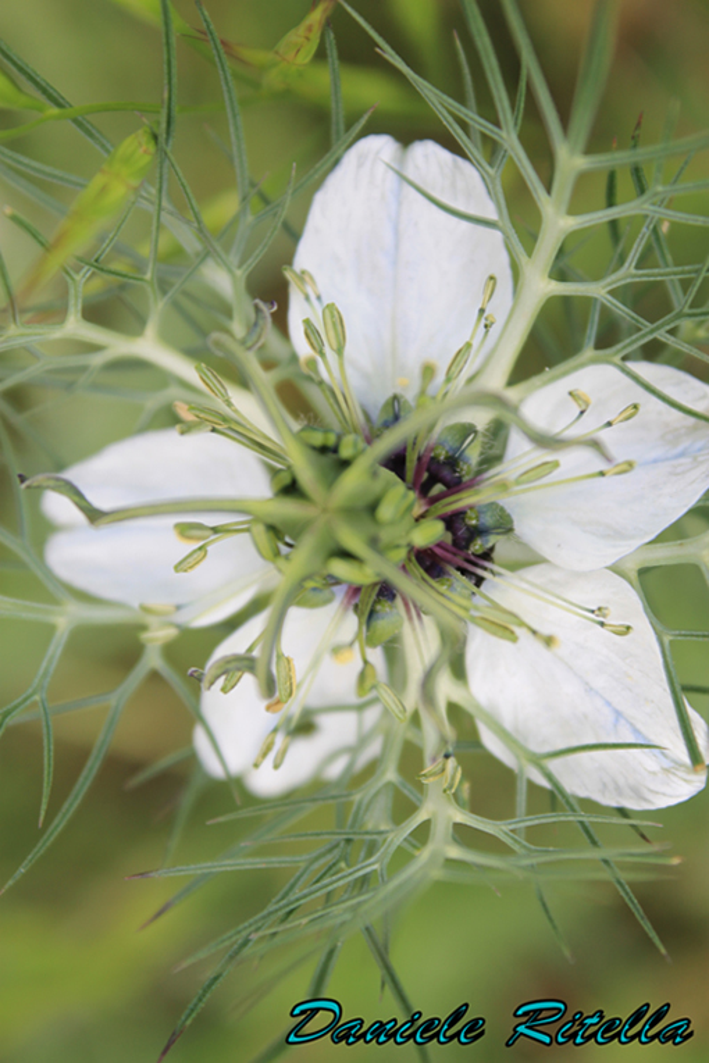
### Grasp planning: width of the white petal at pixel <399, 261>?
roughly 1.4 cm

